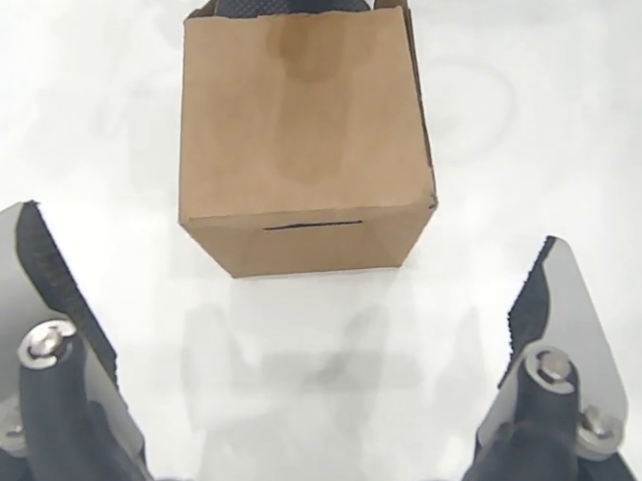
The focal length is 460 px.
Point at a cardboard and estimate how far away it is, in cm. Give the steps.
Position in the image: (307, 163)
Edges: (180, 144), (422, 108)
Size in pixels = sqrt((422 - 180)^2 + (144 - 108)^2) = 245 px
Real size: about 8.1 cm
Depth = focal length * real size / size in pixels = 460 * 8.1 / 245 = 15.2 cm
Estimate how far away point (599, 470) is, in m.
0.075
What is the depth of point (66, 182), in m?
0.243
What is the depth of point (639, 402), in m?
0.184
